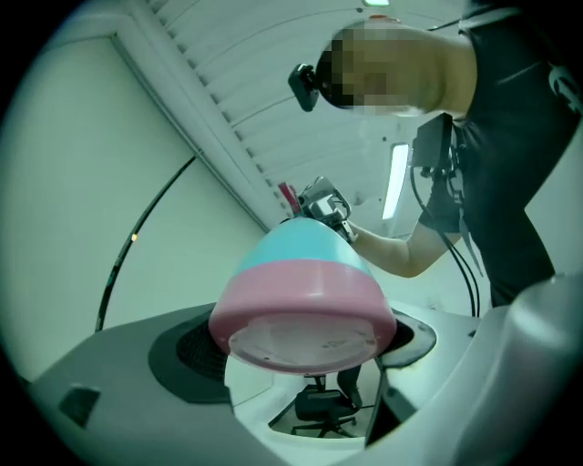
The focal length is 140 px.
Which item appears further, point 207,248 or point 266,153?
point 266,153

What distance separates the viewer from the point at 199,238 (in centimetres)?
103.4

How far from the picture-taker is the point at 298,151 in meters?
1.537

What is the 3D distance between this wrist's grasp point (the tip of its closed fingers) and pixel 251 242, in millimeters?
1747

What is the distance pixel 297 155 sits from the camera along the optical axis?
1576 millimetres

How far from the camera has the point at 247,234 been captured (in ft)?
5.577

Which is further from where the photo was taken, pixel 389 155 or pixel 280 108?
pixel 389 155

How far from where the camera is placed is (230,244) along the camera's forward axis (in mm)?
1381

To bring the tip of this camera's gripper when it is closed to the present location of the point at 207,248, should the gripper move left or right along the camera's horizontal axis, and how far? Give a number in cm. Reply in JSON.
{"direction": "left", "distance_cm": 79.7}

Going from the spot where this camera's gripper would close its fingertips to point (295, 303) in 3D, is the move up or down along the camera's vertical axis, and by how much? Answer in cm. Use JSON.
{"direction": "up", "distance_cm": 2.7}

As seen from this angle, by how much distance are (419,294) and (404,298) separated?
28.9 centimetres

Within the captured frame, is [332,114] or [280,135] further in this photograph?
[280,135]

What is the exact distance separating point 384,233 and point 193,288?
3.312 meters

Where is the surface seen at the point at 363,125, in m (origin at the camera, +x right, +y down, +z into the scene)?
(0.742, -1.234, 1.234)

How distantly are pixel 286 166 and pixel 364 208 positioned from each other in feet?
5.056

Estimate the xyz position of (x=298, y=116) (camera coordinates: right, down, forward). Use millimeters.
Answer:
(11, -1246, 1208)

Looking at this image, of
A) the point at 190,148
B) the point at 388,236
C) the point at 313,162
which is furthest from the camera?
the point at 388,236

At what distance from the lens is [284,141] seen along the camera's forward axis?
1434 mm

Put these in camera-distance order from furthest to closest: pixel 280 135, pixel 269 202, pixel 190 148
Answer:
pixel 269 202 → pixel 280 135 → pixel 190 148

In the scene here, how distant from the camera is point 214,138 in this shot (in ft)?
3.668

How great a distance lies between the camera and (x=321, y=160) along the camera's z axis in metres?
1.634

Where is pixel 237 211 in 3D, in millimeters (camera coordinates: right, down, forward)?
(-734, -276, 1603)

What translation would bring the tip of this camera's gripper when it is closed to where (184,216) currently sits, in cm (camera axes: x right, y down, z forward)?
(-91.2, -19.8, 81.5)

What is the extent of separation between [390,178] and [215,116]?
6.709ft

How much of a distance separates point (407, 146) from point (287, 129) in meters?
1.286

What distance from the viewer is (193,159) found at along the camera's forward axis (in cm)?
107.2

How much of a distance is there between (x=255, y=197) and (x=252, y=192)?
0.267 feet
